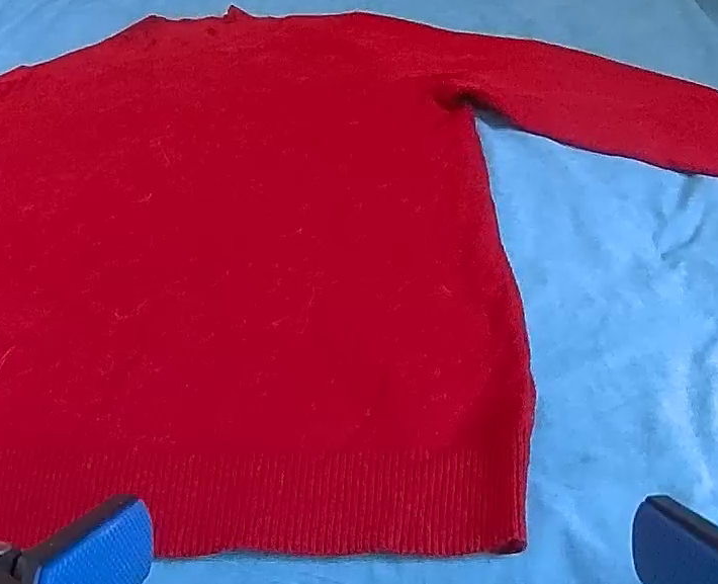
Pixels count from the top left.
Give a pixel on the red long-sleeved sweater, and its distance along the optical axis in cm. (194, 267), 41.3 centimetres
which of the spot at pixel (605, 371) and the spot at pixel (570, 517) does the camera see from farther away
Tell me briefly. The spot at pixel (605, 371) is deeper.
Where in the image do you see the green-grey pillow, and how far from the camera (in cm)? I can't tell, because I don't see any green-grey pillow.
